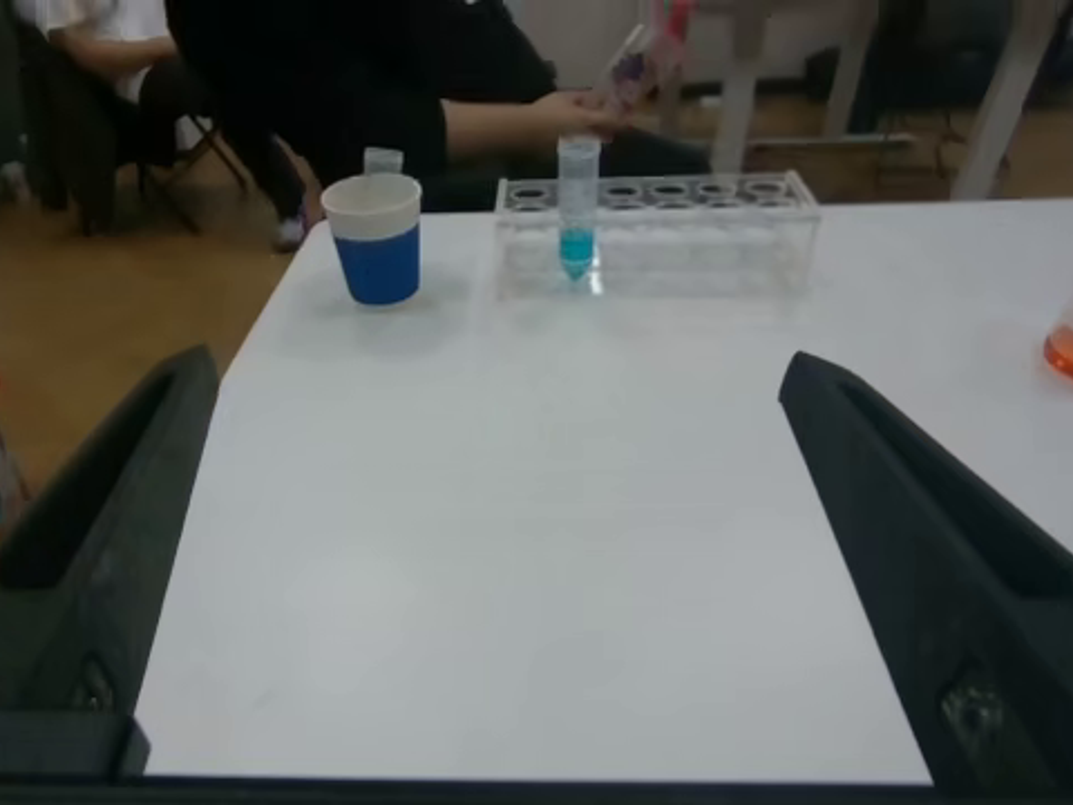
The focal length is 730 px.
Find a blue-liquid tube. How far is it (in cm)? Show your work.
Location: (580, 148)
Opposite edges: (580, 137), (580, 278)
Span in the image = 278 - 137 = 141 px
Physical span: about 10.6 cm
Depth = focal length * physical span / span in the image = 730 * 10.6 / 141 = 54.9 cm
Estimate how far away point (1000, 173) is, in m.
2.33
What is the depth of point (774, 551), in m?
0.38
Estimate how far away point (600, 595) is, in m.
0.36
